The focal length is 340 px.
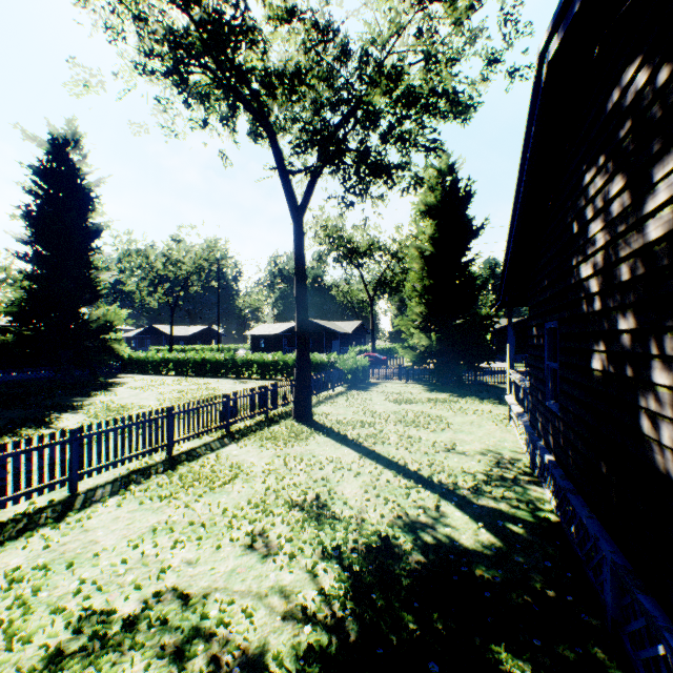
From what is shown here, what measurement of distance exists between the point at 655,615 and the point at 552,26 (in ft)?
17.7

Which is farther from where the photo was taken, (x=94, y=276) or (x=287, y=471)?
(x=94, y=276)

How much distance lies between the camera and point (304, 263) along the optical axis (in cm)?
1388

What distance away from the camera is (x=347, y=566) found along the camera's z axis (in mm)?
4773

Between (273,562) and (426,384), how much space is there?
20.9 metres

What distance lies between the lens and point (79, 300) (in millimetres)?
25625

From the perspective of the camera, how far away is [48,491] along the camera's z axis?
6859mm

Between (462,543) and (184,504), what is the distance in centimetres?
519

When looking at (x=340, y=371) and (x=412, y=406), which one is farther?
(x=340, y=371)

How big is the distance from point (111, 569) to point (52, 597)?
2.18ft

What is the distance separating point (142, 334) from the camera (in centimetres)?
7256

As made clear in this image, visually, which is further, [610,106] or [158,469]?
[158,469]

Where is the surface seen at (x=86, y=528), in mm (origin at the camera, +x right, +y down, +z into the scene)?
(-4328, 3326, 5832)

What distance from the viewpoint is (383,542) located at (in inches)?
209

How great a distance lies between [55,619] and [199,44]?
14.1m

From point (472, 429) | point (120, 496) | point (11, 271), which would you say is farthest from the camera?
point (11, 271)

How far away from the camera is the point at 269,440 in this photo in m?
10.7

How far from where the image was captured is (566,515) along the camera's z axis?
5.69 meters

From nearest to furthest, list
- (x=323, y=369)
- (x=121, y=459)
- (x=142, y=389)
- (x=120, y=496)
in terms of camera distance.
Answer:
(x=120, y=496) → (x=121, y=459) → (x=142, y=389) → (x=323, y=369)

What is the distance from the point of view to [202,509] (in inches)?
255

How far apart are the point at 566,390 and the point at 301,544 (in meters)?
4.83

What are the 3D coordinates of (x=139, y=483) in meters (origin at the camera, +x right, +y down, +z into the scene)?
(-4.50, 3.35, 7.68)

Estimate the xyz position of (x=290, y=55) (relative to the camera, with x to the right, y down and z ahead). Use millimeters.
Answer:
(-2298, -14133, 16906)
